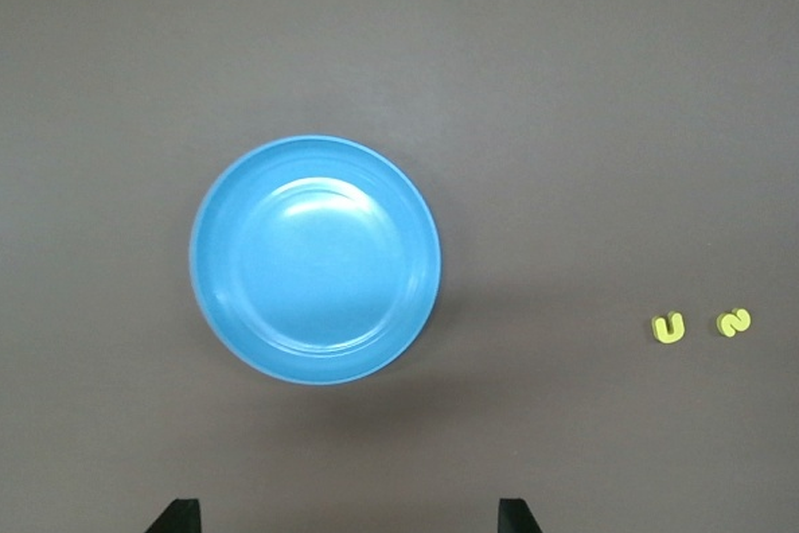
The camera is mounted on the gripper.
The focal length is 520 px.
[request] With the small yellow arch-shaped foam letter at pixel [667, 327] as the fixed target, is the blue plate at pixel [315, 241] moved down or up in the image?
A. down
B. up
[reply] A. down
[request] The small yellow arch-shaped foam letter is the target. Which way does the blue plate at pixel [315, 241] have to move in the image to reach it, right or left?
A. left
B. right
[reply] B. right
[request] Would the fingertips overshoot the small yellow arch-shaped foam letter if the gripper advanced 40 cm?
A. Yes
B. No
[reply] A. Yes
